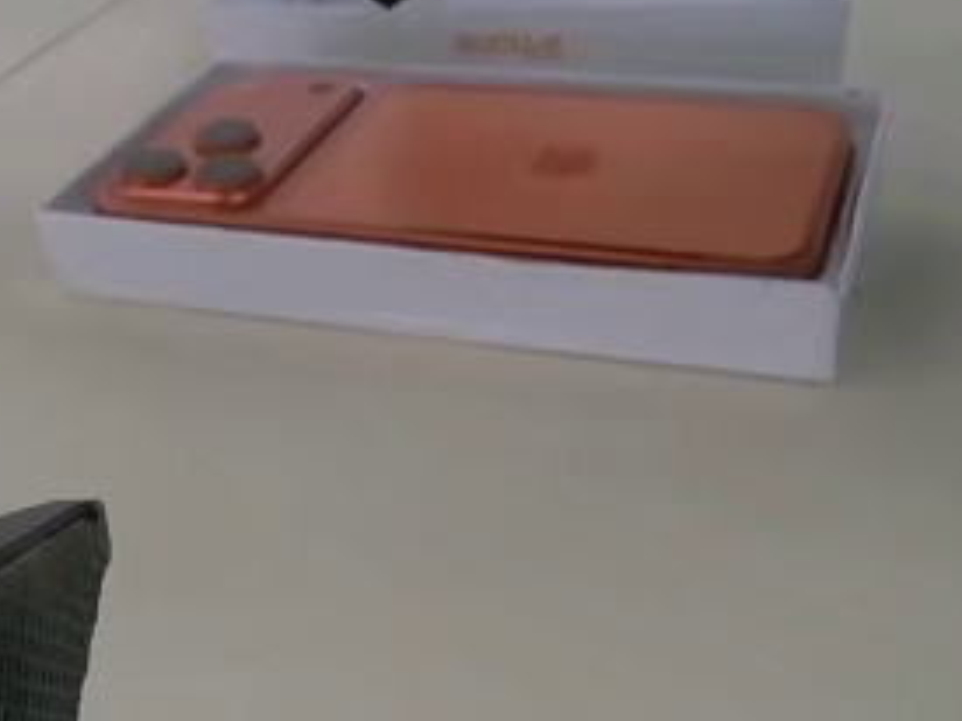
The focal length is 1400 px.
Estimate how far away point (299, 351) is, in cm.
28.4
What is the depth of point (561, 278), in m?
0.27
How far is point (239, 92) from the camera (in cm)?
34.0
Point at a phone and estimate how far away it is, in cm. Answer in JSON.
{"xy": [512, 173], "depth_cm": 29.6}
